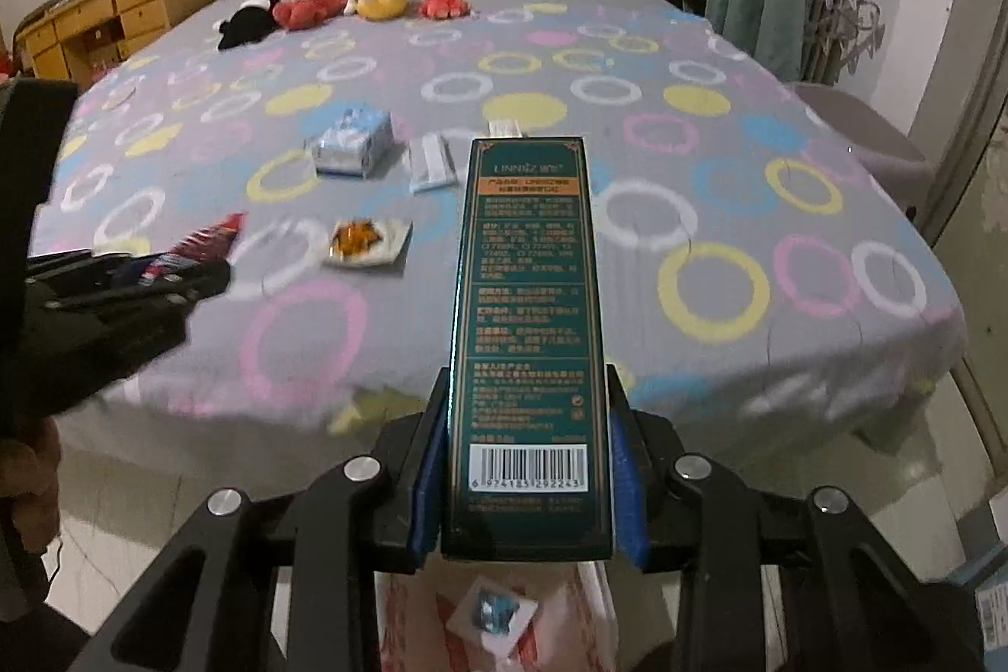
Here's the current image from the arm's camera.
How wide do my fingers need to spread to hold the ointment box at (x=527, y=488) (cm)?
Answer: The real-world width of the ointment box at (x=527, y=488) is close to 3.3 centimetres.
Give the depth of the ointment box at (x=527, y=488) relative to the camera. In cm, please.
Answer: Measured from the camera, the ointment box at (x=527, y=488) is 8.7 centimetres away.
